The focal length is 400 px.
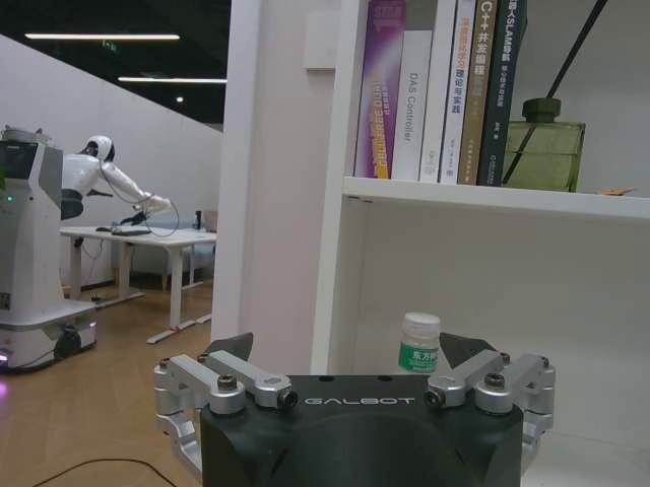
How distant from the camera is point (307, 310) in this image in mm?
684

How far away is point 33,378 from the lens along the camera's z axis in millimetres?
2125

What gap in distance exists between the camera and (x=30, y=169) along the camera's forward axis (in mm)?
2075

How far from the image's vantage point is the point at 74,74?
3.572m

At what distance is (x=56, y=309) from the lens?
232.6 centimetres

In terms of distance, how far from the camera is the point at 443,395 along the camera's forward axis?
0.129m

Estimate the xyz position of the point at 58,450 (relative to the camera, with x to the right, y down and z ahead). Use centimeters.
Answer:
(-106.7, 81.1, 158.7)

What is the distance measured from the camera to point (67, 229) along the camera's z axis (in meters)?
3.009

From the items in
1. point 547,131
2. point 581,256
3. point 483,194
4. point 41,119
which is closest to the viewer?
point 483,194

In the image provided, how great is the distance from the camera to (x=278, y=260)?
0.687 m

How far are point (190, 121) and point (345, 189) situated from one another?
17.203 ft

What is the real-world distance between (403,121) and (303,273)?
1.066 feet

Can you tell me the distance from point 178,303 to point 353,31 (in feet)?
9.391

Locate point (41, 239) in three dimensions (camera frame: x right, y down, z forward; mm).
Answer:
(-1552, -47, 2166)

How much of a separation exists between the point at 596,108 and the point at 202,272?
4.678 m

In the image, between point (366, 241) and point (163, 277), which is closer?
point (366, 241)

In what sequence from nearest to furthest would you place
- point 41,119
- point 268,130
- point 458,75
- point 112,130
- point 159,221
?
1. point 458,75
2. point 268,130
3. point 159,221
4. point 41,119
5. point 112,130

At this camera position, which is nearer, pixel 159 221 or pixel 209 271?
pixel 159 221

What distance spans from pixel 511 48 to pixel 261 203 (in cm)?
42.9

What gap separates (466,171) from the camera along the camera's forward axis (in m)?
0.426

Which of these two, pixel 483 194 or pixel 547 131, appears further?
pixel 547 131

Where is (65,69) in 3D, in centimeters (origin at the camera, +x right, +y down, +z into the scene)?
(-228.7, -157.8, 349.2)

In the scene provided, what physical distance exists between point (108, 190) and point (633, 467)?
3286mm
